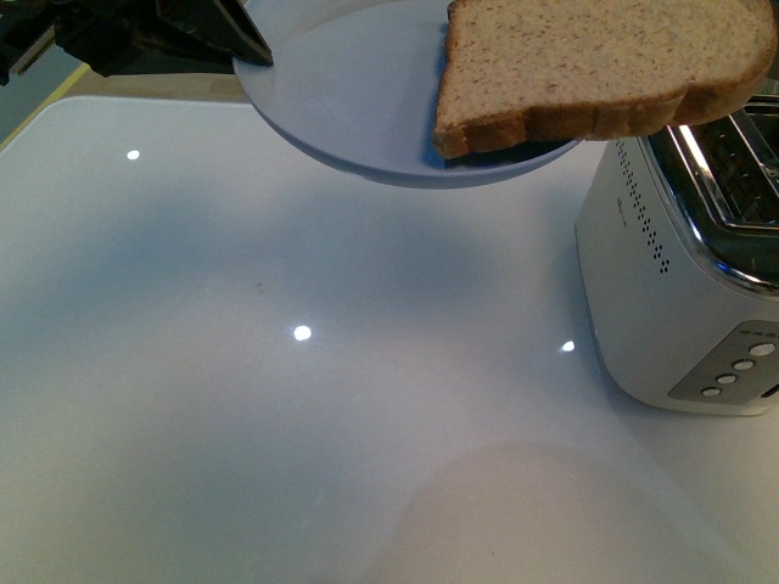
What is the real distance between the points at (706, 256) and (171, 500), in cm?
43.6
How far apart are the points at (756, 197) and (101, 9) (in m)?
0.419
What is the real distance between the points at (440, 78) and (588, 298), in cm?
31.0
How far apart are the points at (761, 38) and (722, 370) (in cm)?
23.7
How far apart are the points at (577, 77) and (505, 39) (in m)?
0.051
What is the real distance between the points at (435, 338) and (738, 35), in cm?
34.3
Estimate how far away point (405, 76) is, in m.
0.273
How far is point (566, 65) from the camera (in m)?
0.213
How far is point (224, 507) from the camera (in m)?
0.394
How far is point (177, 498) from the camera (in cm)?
38.9
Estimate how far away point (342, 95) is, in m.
0.257
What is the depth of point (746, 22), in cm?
20.2
